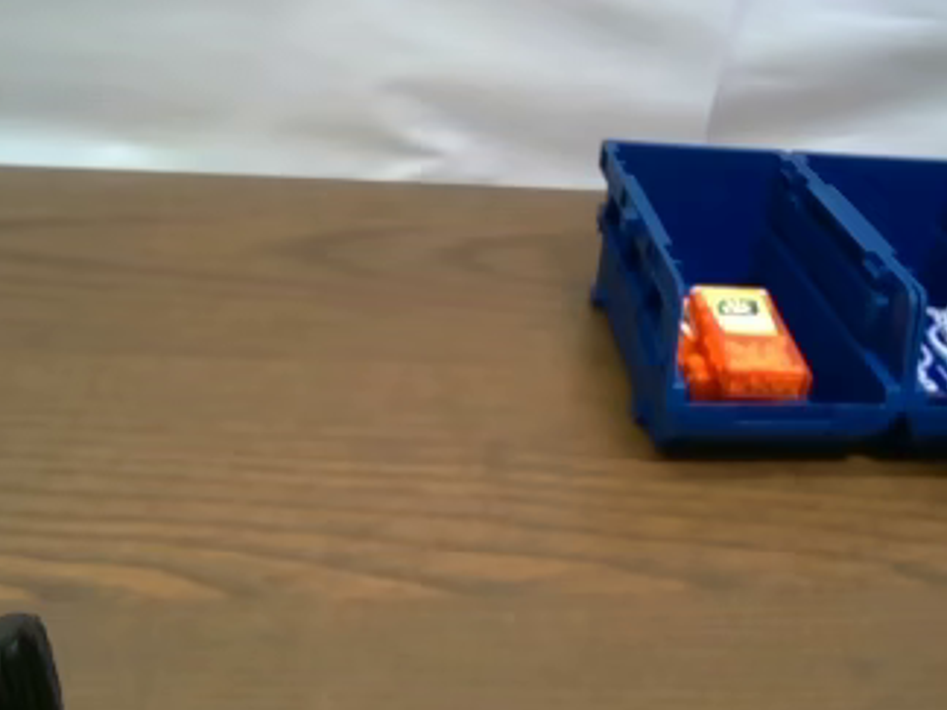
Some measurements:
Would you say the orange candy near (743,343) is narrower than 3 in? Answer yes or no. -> Yes.
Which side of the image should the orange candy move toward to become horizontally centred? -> Left.
